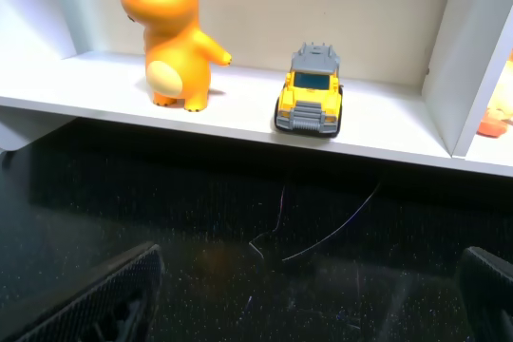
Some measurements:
Operator: the yellow toy truck how wide
(in centimetres)
Robot: 5.5
Operator: Give me the range from the camera to the yellow toy truck. (in centimetres)
Robot: 27.2
